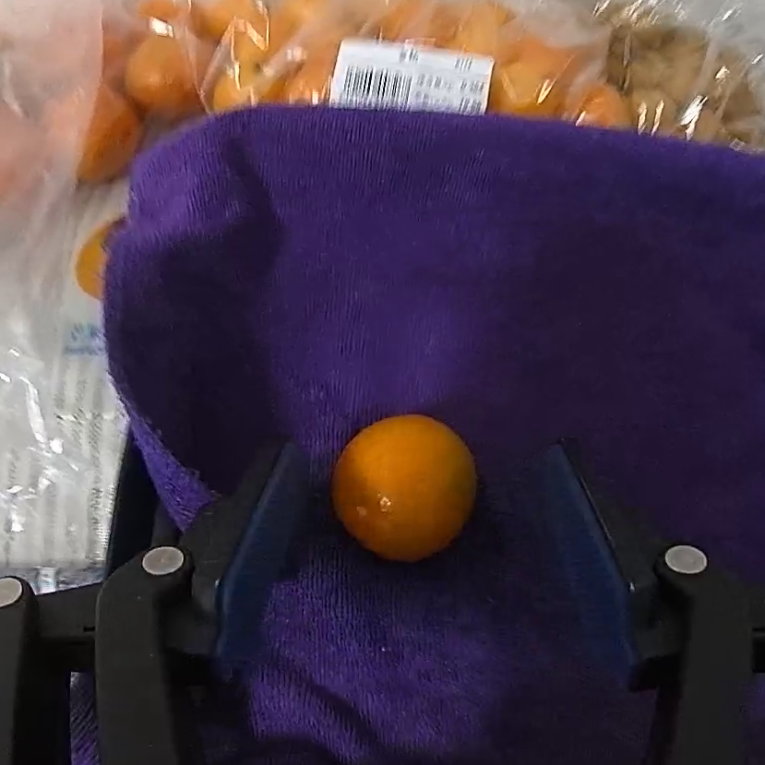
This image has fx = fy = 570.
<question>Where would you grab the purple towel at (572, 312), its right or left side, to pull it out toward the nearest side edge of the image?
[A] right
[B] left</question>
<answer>A</answer>
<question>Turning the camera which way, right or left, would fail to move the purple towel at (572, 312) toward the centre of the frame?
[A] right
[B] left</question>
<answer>B</answer>
